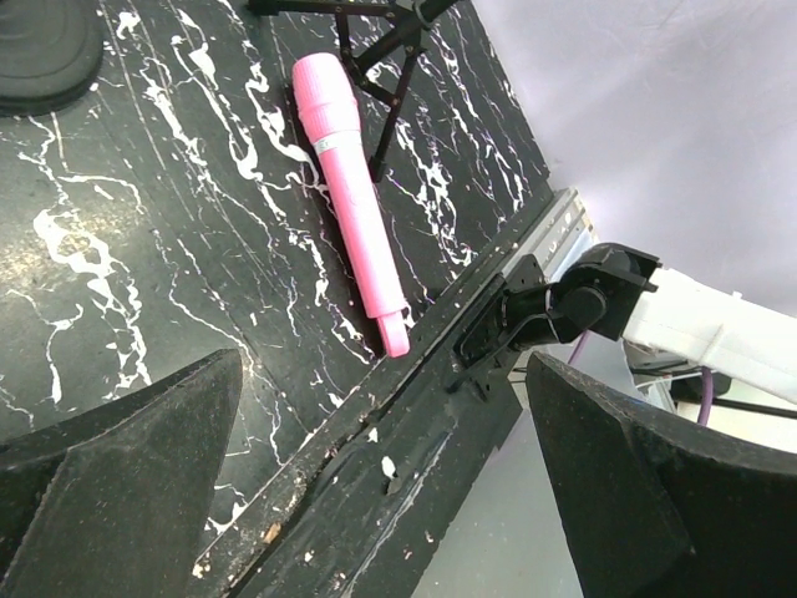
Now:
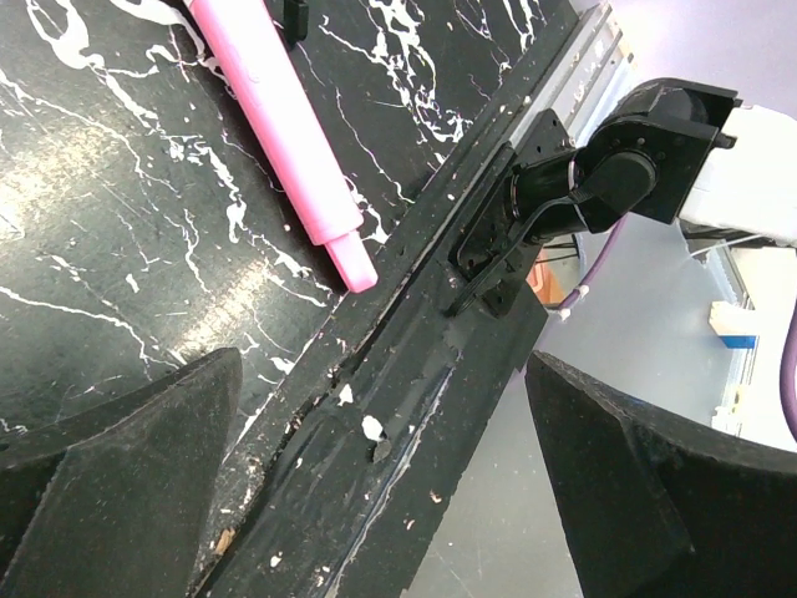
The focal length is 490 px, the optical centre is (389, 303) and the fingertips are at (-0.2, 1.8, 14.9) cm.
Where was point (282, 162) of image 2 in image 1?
[360, 257]
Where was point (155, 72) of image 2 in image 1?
[288, 188]
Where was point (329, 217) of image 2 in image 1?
[385, 298]
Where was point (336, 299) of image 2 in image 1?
[376, 361]
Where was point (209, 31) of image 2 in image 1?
[330, 168]
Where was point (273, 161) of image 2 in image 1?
[352, 255]
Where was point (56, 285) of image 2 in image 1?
[210, 310]
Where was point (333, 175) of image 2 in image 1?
[391, 271]
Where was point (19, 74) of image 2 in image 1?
[217, 177]
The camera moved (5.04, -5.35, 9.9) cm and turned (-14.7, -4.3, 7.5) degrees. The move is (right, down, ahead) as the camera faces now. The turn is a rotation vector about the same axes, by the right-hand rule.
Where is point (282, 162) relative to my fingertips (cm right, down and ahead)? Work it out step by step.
Match in image 1: (360, 257)
Lens distortion: small
Without the rotation = (360, 257) rotated by (14.7, 4.3, -7.5) degrees = (382, 127)
Parallax in x = 382 - 282 = 100 px
Pixels from centre = 382 - 389 = -7 px
Depth = (focal length · move right - pixels from centre · move ahead) / parallax = (490 · 5.04 - (-7) · 9.9) / 100 = (2469.6 - (-69.3)) / 100 = 2538.9 / 100 = 25.4 cm
Right of the camera = (x - centre x) · depth / focal length = (282 - 389) · 25.4 / 490 = -5.5 cm
Down from the camera = (y - centre y) · depth / focal length = (162 - 303) · 25.4 / 490 = -7.3 cm
From the fingertips = (right, down, depth) - fingertips = (-5.5, -7.3, 25.4) - (-0.2, 1.8, 14.9) = (-5.3, -9.1, 10.5) cm
Between the fingers? no
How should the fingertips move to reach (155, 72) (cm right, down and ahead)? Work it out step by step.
Match in image 1: (288, 188)
Lens distortion: small
Without the rotation = (288, 188) rotated by (14.7, 4.3, -7.5) degrees = (294, 60)
Parallax in x = 294 - 155 = 139 px
Pixels from centre = 294 - 389 = -95 px
Depth = (focal length · move right - pixels from centre · move ahead) / parallax = (490 · 5.04 - (-95) · 9.9) / 139 = (2469.6 - (-940.5)) / 139 = 3410.1 / 139 = 24.5 cm
Right of the camera ≈ -11.9 cm
Down from the camera ≈ -11.7 cm
From the fingertips = (right, down, depth) - fingertips = (-11.9, -11.7, 24.5) - (-0.2, 1.8, 14.9) = (-11.7, -13.5, 9.6) cm
Between the fingers? no
